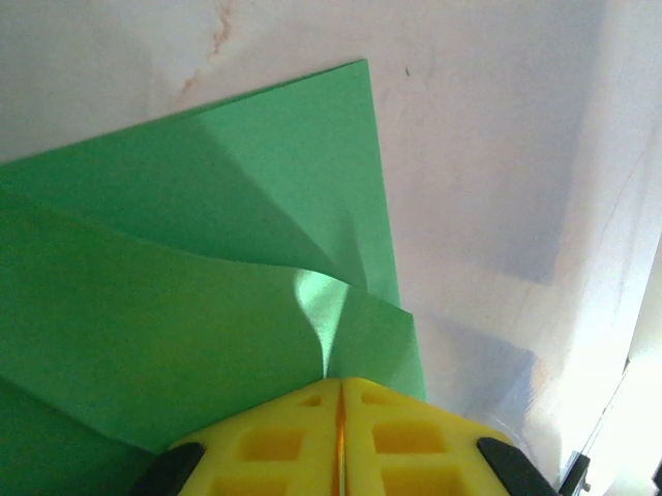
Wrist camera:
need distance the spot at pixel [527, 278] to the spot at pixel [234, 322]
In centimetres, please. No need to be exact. 15 centimetres
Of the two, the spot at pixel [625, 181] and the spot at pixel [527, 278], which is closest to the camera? the spot at pixel [527, 278]
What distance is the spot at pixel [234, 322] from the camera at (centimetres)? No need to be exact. 7 centimetres
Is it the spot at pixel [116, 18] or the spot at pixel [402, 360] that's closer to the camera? the spot at pixel [116, 18]
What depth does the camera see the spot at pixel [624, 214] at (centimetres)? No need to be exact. 29 centimetres
